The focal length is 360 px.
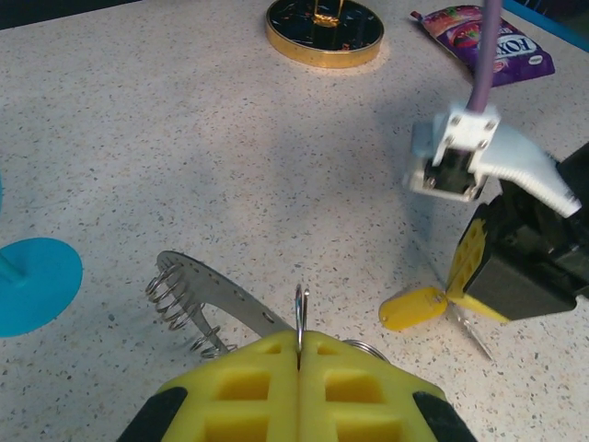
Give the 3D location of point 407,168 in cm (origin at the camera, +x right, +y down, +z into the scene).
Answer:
(5.7, -2.6, 18.2)

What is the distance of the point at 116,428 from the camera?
0.681 ft

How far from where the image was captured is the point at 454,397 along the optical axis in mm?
235

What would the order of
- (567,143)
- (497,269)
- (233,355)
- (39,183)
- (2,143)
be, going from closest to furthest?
1. (233,355)
2. (497,269)
3. (39,183)
4. (2,143)
5. (567,143)

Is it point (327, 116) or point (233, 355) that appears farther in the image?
point (327, 116)

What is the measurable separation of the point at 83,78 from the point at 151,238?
0.749ft

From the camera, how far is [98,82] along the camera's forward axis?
0.38m

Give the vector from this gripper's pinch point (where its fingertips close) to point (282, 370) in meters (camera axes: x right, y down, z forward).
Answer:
(-0.004, -0.005, -0.023)

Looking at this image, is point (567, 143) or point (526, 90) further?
point (526, 90)

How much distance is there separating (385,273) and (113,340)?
0.658 feet

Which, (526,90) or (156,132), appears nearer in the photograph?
(156,132)

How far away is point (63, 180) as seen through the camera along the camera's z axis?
305mm

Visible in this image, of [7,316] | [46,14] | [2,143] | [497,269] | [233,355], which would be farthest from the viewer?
[46,14]

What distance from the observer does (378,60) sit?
0.46m

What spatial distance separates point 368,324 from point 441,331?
2.13 inches

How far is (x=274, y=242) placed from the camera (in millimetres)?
290

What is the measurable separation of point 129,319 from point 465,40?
49.7cm

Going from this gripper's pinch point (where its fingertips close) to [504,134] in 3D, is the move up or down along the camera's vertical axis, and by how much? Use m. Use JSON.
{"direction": "up", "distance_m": 0.077}

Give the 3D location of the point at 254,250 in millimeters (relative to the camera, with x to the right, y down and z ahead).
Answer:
(-32, 23, 284)

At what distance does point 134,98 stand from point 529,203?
1.199 feet

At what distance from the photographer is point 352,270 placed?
0.28m

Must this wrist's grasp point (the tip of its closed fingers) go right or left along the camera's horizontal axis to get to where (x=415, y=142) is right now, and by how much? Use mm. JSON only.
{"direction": "right", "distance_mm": 59}

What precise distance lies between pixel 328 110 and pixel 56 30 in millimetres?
345

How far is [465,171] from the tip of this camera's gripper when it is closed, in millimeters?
125

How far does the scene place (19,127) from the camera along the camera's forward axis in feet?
1.10

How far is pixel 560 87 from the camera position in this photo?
1.524 ft

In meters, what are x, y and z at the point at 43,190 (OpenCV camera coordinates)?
(-0.210, -0.025, 0.297)
